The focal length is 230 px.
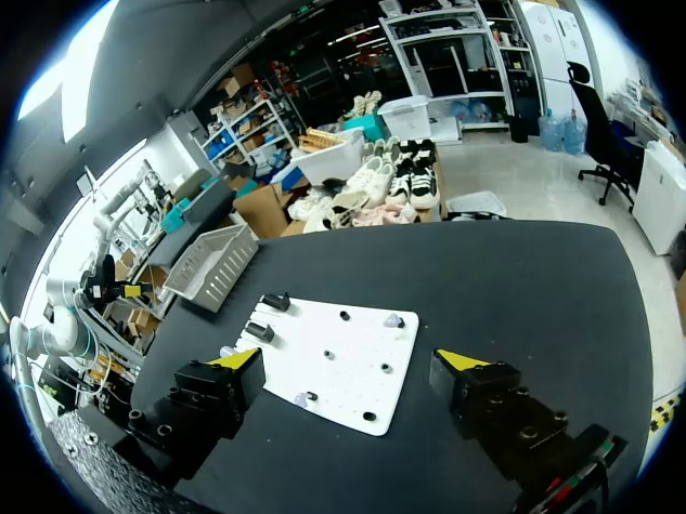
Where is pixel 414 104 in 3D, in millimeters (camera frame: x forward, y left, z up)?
(1055, -401, 886)

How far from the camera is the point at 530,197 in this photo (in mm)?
1260

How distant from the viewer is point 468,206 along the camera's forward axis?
141.0 cm

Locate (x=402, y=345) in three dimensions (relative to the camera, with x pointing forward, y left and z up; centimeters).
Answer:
(25.1, -7.1, -10.6)

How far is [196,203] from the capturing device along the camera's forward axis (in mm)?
1224

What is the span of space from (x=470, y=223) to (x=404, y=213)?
360 mm

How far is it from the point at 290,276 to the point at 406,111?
3.873ft

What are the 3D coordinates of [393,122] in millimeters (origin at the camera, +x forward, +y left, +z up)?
(1159, -293, 797)

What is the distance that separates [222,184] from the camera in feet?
4.50

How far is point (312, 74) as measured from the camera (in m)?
2.77

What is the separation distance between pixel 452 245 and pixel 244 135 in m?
4.11

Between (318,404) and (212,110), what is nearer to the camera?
(318,404)

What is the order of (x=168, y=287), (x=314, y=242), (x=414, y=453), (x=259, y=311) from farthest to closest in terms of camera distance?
1. (x=168, y=287)
2. (x=314, y=242)
3. (x=259, y=311)
4. (x=414, y=453)

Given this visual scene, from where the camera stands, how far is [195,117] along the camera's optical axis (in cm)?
368.7

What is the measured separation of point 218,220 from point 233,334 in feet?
3.98

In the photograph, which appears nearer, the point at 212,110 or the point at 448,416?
the point at 448,416

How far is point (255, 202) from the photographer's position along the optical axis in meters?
1.61

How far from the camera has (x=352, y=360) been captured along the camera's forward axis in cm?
26.4

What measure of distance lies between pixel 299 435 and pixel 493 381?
0.881 feet

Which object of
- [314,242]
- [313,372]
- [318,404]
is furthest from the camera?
[314,242]

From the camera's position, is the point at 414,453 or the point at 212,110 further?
the point at 212,110

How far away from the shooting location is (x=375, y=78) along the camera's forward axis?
262.5cm

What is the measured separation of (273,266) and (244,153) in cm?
404.9
